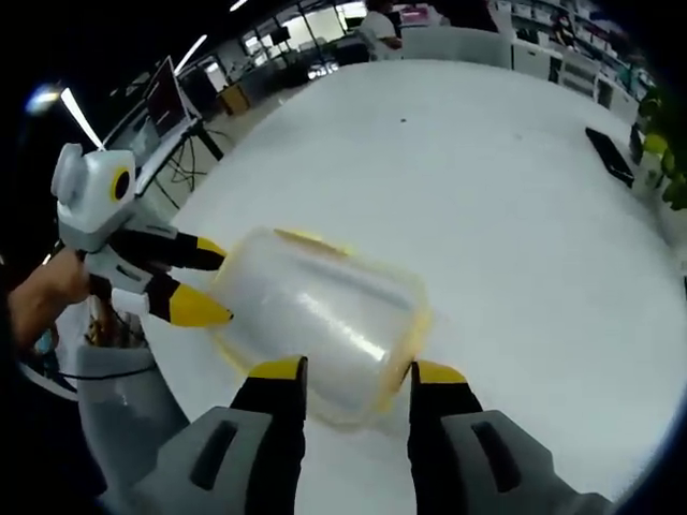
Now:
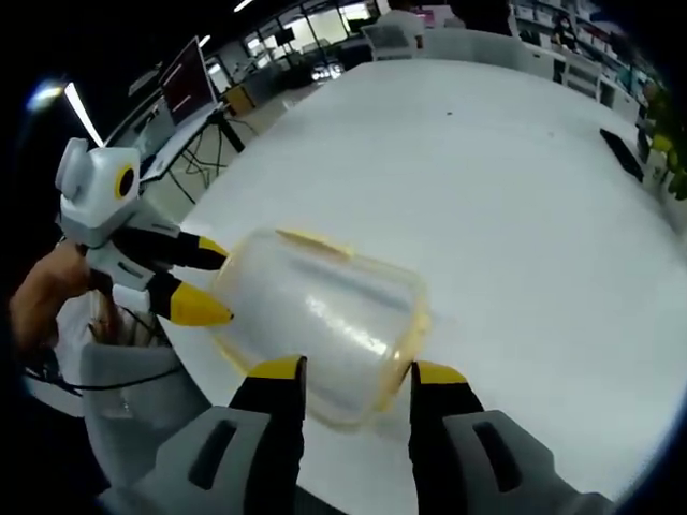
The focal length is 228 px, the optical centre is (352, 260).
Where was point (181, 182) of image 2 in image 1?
[167, 190]
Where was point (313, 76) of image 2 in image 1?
[310, 75]
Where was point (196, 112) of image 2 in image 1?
[177, 125]
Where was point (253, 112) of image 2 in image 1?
[249, 111]
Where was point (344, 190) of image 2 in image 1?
[279, 213]
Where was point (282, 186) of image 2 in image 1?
[235, 206]
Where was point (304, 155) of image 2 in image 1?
[259, 173]
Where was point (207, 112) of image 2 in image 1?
[183, 127]
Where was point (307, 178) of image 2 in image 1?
[255, 199]
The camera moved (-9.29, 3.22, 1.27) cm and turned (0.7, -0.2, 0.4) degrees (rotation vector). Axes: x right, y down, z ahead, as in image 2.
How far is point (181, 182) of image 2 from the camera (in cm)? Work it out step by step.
Match in image 1: (167, 190)
Lens distortion: too large to triangulate
Estimated depth ≈ 71.7 cm
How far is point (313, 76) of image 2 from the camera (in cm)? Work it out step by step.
Match in image 1: (310, 75)
Lens distortion: too large to triangulate
Estimated depth ≈ 342.6 cm
